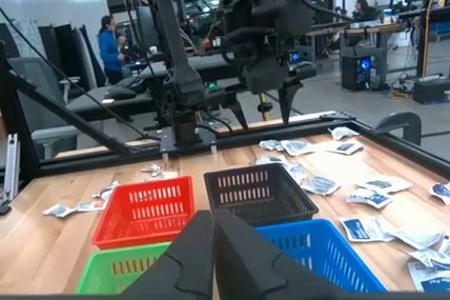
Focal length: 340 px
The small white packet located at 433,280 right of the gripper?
yes
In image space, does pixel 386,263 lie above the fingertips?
No.
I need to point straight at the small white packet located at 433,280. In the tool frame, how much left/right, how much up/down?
Shift 21.9 cm to the right and 15.3 cm down.
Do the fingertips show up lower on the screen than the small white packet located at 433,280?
No.
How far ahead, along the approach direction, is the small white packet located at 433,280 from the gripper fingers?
The small white packet located at 433,280: 15.8 cm.
